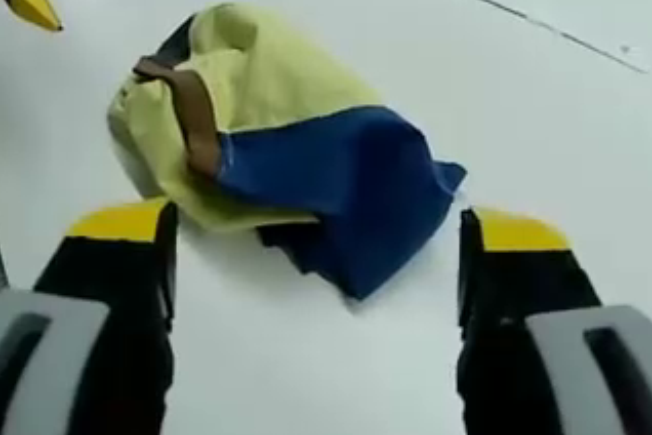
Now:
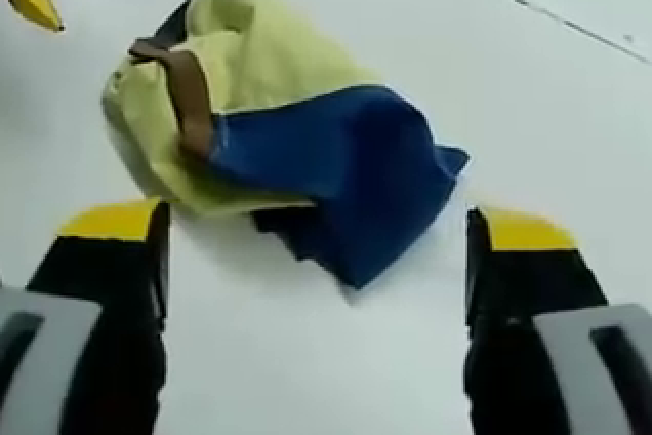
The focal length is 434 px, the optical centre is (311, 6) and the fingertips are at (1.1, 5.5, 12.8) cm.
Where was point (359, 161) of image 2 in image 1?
[361, 178]
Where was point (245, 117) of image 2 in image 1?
[249, 136]
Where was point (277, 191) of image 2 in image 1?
[282, 208]
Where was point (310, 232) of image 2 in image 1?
[314, 247]
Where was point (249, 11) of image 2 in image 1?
[252, 30]
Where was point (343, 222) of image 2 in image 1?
[345, 237]
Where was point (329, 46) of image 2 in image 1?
[330, 64]
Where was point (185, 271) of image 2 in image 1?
[192, 284]
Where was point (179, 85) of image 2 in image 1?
[184, 103]
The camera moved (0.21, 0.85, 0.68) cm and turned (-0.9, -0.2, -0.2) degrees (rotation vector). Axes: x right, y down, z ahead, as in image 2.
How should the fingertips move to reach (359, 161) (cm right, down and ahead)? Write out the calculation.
In image 1: (361, 178)
Lens distortion: small
Without the rotation = (361, 178) rotated by (0.9, 0.2, 0.2) degrees = (362, 170)
Parallax in y = 170 - 161 = 9 px, too small to triangulate
Depth by eye ~ 20.3 cm
Right of the camera ~ 2.3 cm
Down from the camera ~ 7.6 cm
From the fingertips = (right, down, depth) - fingertips = (2.3, 7.6, 20.3) - (1.1, 5.5, 12.8) = (1.2, 2.1, 7.5) cm
Would the fingertips close on that exact spot? no
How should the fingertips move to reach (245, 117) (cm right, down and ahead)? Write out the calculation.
In image 1: (249, 136)
Lens distortion: too large to triangulate
Depth by eye ~ 23.7 cm
Right of the camera ~ -3.8 cm
Down from the camera ~ 6.3 cm
From the fingertips = (right, down, depth) - fingertips = (-3.8, 6.3, 23.7) - (1.1, 5.5, 12.8) = (-4.9, 0.8, 10.9) cm
Would the fingertips close on that exact spot? no
